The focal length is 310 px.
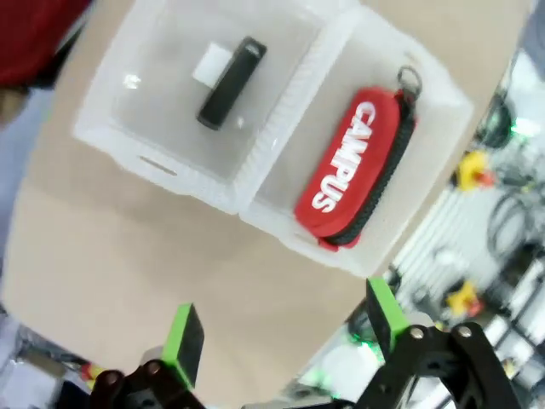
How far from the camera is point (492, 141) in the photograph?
0.597 meters

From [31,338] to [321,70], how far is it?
1.801 m

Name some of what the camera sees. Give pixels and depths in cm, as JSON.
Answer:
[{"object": "pouch", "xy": [353, 166], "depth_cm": 38.2}, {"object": "stapler", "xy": [231, 83], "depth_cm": 32.6}]

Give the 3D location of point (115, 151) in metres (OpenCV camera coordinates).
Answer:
(-0.169, -0.062, 0.300)

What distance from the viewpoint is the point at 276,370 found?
560 mm

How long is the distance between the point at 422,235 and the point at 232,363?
507 mm

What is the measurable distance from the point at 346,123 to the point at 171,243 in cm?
29.5

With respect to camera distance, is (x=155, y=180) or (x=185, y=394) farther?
(x=155, y=180)

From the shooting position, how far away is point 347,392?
2.079ft

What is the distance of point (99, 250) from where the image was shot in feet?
1.343

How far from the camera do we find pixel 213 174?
402mm

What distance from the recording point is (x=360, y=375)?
65.1cm

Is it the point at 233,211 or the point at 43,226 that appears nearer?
the point at 233,211

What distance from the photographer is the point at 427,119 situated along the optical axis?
425 millimetres

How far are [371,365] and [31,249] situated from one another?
762mm

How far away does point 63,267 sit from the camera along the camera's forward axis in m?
0.406

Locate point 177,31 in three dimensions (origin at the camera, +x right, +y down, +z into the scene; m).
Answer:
(-0.117, -0.220, 0.327)

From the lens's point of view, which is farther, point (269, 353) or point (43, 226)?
point (269, 353)
